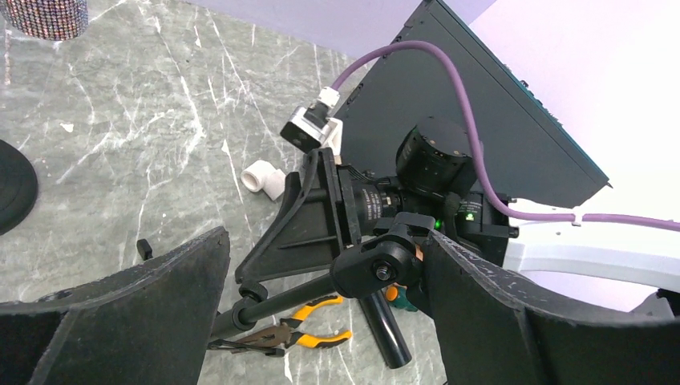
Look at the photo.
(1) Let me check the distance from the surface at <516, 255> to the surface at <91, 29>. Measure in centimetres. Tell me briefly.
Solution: Straight line: 56.9cm.
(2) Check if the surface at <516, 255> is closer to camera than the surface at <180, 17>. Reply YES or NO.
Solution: YES
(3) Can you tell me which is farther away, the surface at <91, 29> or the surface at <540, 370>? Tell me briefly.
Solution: The surface at <91, 29> sits farther back.
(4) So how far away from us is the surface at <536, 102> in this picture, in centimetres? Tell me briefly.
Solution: It's about 50.8cm away.
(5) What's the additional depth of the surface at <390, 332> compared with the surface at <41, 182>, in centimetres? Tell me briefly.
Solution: Estimated 14.9cm.
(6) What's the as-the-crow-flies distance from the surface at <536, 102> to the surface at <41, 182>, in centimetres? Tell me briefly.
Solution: Around 62.2cm.
